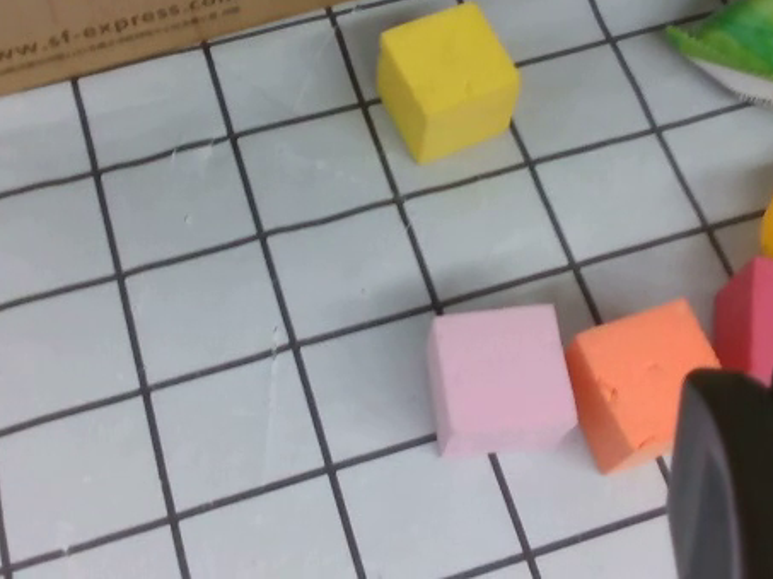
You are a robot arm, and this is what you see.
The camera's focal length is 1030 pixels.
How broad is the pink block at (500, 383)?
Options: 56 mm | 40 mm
40 mm

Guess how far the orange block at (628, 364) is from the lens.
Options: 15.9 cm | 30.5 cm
30.5 cm

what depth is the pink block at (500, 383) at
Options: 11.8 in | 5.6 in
11.8 in

